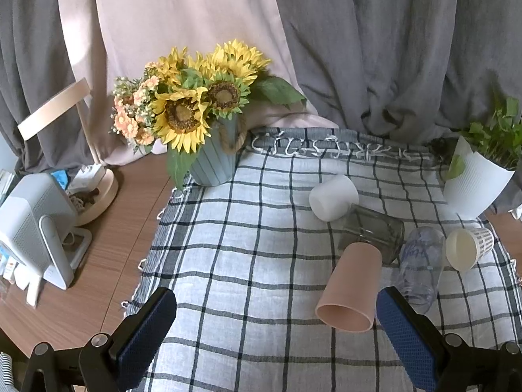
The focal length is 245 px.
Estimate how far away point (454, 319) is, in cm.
28.1
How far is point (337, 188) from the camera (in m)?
0.384
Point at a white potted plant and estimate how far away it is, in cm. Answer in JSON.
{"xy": [481, 172], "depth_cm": 32.0}
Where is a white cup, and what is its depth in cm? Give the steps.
Pixel: (333, 199)
Edges: (323, 180), (343, 216)
Size in the image = sqrt((343 - 323)^2 + (216 - 180)^2) = 41 px
Real size: about 6.6 cm
Distance from the camera = focal length * real size / size in the image = 245 * 6.6 / 41 = 39.4 cm
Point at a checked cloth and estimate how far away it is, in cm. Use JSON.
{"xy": [240, 260], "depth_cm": 37.3}
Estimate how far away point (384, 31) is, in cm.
31.8
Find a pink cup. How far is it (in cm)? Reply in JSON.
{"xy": [352, 288], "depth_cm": 26.8}
